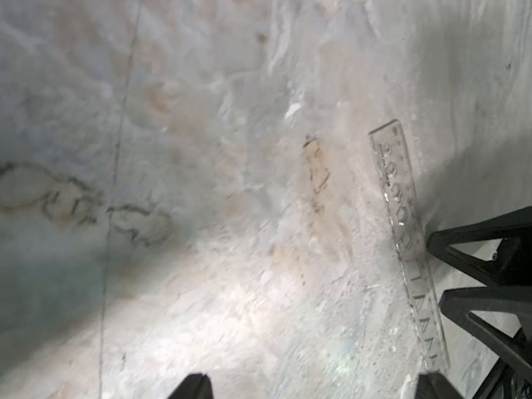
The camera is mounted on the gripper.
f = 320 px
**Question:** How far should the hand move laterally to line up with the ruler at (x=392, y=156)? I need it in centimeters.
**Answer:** right by 5.2 centimeters

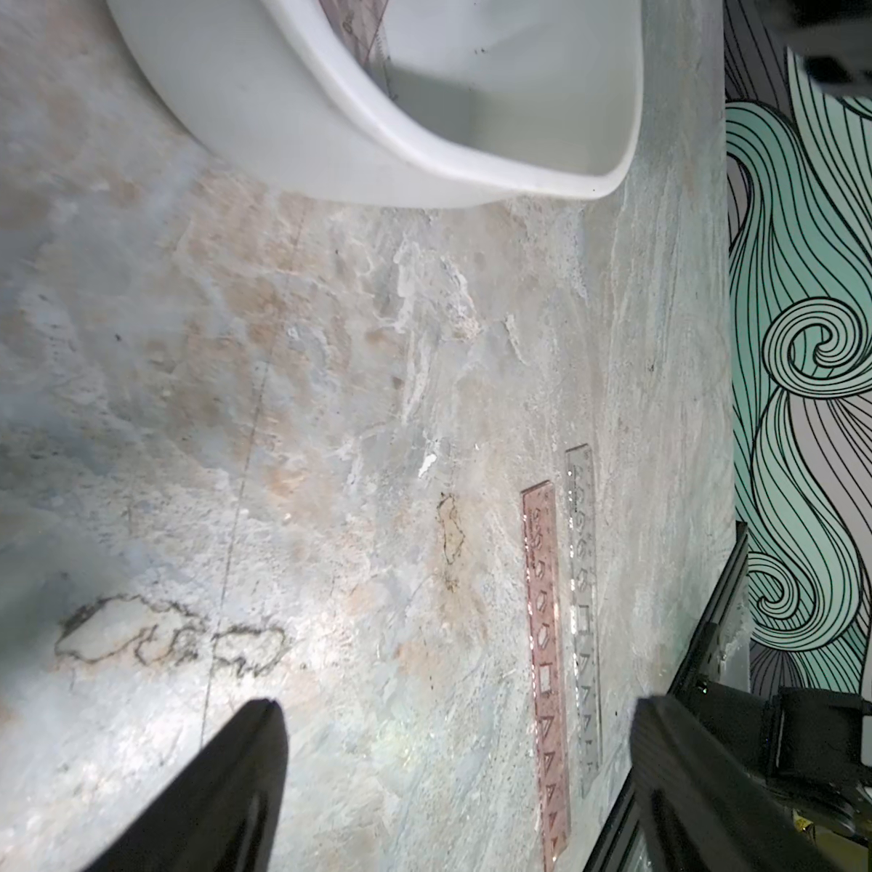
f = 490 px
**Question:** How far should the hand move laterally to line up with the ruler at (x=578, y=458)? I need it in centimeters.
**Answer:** right by 7.1 centimeters

